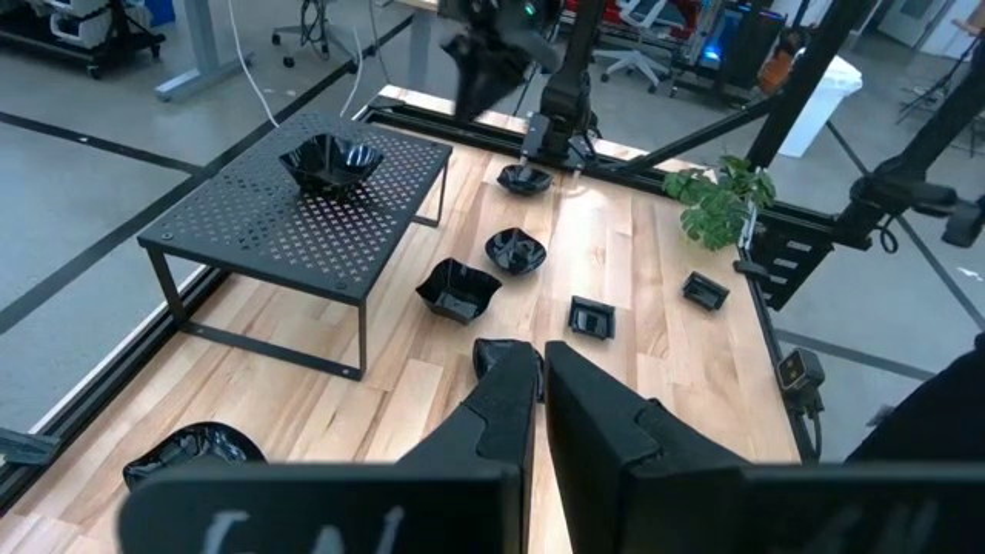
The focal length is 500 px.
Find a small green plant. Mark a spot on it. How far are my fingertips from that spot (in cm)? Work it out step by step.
Where the fingertips would meet: pixel (542, 368), depth ~ 11.0 cm
Small green plant: pixel (724, 202), depth ~ 80.8 cm
Ahead = object depth - fingertip depth = 80.8 - 11.0 = 69.8 cm
Right of the fingertips ~ 36.1 cm
Down from the fingertips ~ -14.8 cm
Distance = sqrt(ahead**2 + right**2 + down**2) = sqrt(69.8**2 + 36.1**2 + (-14.8)**2) = 80.0 cm
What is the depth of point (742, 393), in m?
0.630
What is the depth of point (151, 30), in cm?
277.6
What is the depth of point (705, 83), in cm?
381.4
